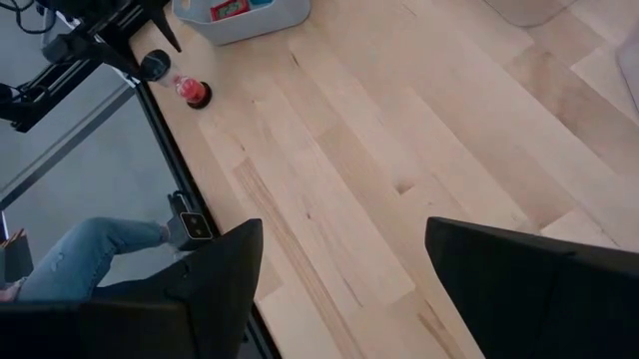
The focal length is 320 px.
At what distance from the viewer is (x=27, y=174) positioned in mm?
663

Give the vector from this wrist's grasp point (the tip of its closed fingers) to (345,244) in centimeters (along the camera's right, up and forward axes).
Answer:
(2.4, -6.4, 29.6)

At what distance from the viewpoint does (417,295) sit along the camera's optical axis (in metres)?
0.37

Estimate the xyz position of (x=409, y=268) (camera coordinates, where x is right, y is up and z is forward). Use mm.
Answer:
(106, -104, 375)

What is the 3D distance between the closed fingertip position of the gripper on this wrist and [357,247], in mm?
300

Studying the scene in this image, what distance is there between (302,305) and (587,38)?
0.46 metres

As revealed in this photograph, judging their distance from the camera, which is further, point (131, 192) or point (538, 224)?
point (131, 192)

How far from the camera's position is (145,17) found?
60.6 cm

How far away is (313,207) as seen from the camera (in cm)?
42.9

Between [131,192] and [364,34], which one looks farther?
[131,192]

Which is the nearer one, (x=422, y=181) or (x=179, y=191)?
(x=422, y=181)

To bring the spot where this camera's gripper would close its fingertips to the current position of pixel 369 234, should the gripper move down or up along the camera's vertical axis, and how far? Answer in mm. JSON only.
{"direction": "down", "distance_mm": 50}

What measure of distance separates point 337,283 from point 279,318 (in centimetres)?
9.1

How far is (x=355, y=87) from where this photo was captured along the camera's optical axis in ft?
1.46

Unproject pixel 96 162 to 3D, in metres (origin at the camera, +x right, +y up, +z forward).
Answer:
(-0.411, 0.031, 0.595)

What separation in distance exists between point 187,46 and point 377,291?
507 mm

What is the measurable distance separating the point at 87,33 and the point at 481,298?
518 mm

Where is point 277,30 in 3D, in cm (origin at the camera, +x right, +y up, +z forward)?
(-6.4, 23.2, 50.3)

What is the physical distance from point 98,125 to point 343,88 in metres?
0.49

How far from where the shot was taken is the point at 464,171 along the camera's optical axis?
377mm

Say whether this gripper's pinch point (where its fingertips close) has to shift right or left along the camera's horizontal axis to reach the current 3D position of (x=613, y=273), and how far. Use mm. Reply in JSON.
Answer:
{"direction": "right", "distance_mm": 33}

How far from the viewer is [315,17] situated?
19.21 inches

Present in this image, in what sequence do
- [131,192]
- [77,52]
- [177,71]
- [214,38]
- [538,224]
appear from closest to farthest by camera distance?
[538,224] → [77,52] → [177,71] → [214,38] → [131,192]

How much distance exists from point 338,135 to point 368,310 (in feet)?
0.73

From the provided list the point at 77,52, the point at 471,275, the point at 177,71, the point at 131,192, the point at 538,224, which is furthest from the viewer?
the point at 131,192

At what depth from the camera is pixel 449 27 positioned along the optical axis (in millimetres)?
417

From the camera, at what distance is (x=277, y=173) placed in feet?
1.50
